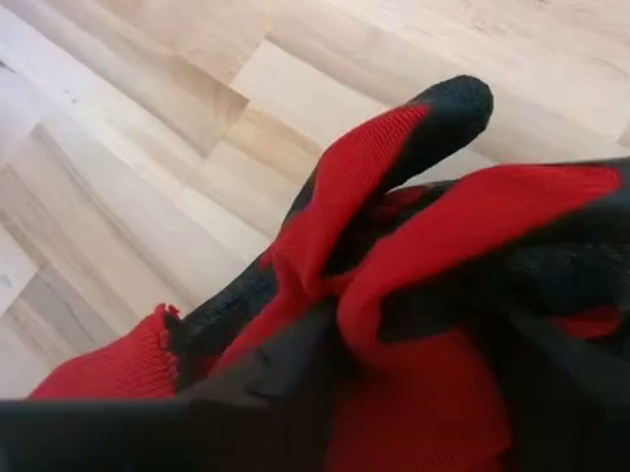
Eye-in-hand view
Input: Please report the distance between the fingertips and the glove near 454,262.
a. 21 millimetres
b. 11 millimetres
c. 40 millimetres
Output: c
